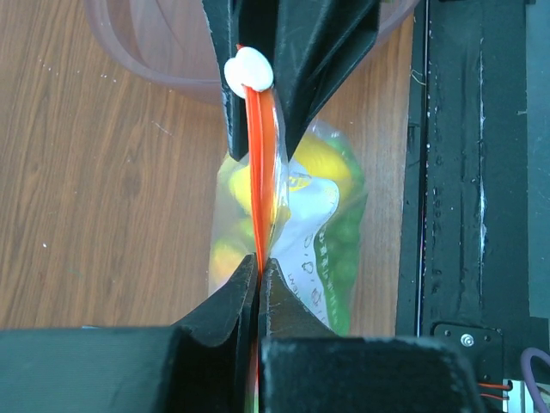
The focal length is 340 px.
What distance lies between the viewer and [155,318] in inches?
17.15

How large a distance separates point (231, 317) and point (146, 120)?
47.2 centimetres

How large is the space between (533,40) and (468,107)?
0.371ft

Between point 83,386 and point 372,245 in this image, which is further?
point 372,245

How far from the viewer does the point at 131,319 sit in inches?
17.36

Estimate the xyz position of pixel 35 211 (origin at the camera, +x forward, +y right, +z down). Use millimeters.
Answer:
(496, -366, 3)

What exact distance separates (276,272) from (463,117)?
1.279 feet

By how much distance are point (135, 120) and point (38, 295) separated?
28.7 cm

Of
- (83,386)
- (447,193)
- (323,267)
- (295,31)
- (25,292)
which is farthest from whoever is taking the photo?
(25,292)

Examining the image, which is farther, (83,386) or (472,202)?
(472,202)

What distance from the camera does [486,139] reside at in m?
0.40

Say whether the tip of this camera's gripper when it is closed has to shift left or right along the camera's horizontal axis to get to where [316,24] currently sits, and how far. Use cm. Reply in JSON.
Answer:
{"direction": "right", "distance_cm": 2.0}

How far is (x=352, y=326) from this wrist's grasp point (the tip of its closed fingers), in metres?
0.28

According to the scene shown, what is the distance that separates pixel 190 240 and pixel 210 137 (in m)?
0.14

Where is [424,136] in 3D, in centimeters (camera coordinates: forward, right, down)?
(41.6, 18.0, -9.1)

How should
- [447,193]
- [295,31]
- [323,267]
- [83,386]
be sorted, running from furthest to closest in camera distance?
[447,193]
[323,267]
[295,31]
[83,386]

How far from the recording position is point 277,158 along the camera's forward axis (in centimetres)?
12.7

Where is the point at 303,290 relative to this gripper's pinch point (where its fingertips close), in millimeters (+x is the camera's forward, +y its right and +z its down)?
(23, 20, 17)

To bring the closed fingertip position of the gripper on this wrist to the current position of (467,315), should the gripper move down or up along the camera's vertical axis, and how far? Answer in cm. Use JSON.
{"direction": "down", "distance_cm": 9.4}

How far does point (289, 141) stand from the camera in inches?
5.34

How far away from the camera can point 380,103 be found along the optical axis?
43.3 cm

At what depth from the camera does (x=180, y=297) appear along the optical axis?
0.43 m

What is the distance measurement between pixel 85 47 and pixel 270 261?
576 mm

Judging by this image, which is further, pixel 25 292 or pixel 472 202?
pixel 25 292

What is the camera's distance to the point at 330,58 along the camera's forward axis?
0.14 m

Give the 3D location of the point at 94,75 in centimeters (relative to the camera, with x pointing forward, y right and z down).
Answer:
(51.9, -29.2, -20.9)

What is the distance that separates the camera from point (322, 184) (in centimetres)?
16.8
